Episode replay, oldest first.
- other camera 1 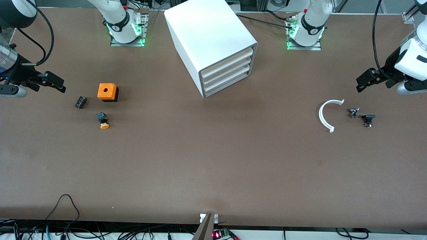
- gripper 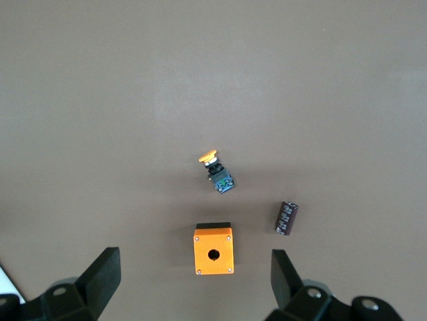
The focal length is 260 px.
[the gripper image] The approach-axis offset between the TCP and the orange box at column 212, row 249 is 32 centimetres.
